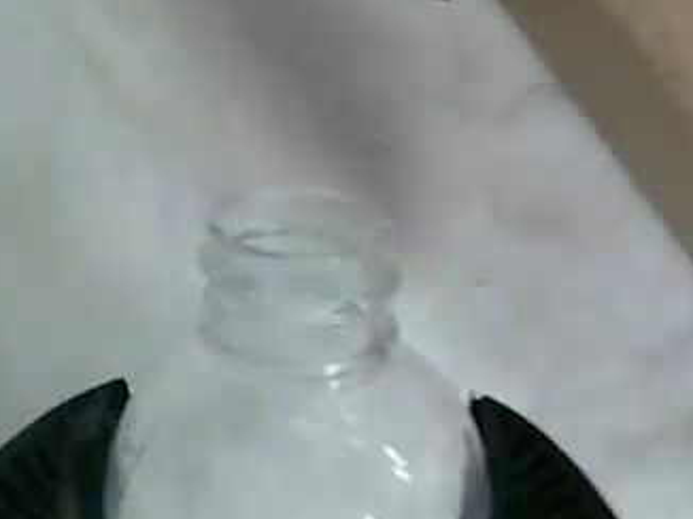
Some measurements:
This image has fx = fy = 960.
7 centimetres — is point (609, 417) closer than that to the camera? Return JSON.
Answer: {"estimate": false}
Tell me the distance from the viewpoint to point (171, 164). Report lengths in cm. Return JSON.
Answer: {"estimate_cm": 15.5}
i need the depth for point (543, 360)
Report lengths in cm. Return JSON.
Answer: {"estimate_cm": 15.9}
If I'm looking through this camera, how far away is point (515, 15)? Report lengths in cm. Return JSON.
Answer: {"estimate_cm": 15.3}
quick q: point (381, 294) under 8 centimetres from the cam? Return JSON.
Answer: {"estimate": false}
